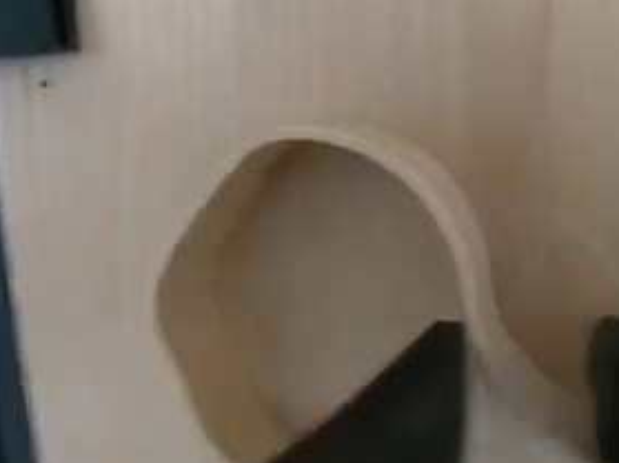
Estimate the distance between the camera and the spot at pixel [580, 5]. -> ~8.2cm.
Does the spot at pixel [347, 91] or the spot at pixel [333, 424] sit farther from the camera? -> The spot at pixel [347, 91].
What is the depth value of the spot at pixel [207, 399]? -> ~10.8cm.
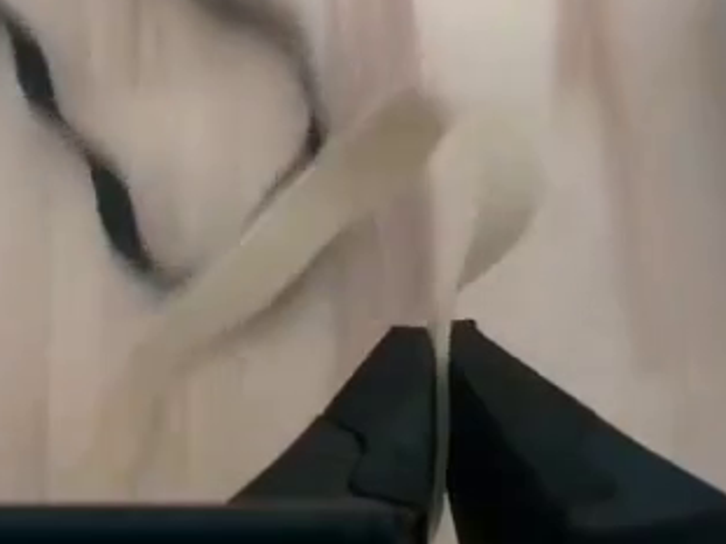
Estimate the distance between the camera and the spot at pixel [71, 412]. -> ~18.2cm.
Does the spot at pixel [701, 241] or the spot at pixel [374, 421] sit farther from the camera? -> The spot at pixel [701, 241].
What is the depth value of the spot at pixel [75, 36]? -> ~19.6cm.
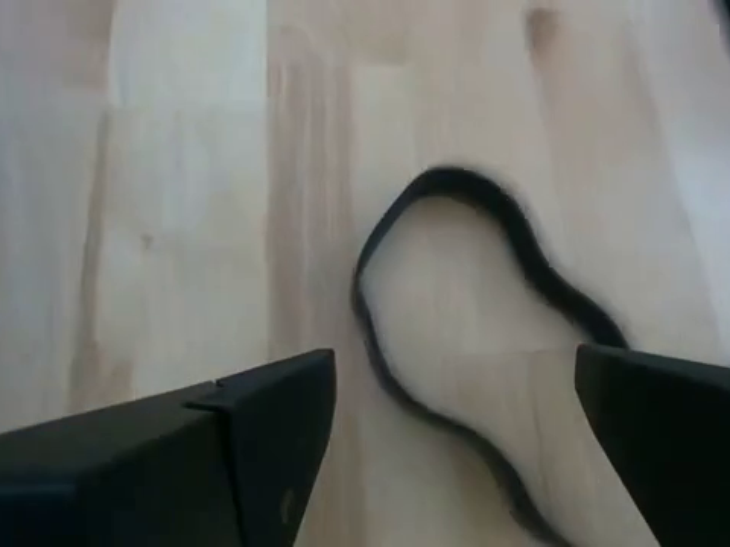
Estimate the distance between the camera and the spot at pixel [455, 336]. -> ~13.6cm.
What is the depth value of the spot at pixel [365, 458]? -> ~12.4cm.
